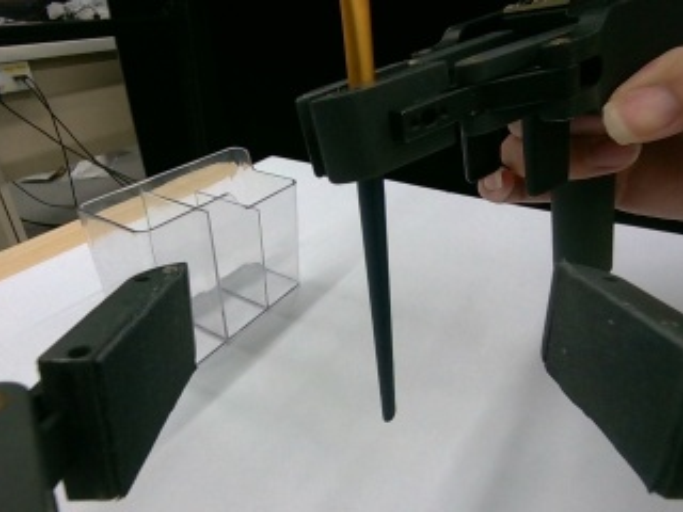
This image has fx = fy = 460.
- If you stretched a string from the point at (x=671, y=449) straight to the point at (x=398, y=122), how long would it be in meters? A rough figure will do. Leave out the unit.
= 0.09
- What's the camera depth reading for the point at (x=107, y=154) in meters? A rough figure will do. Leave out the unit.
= 1.68
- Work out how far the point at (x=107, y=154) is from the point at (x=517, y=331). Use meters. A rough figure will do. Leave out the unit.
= 1.73
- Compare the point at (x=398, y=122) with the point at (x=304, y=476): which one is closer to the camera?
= point at (x=398, y=122)
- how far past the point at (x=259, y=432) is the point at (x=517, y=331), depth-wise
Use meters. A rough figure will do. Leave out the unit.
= 0.08
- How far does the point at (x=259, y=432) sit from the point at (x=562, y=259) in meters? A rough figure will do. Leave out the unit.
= 0.18
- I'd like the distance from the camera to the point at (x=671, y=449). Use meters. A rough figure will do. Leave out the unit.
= 0.07
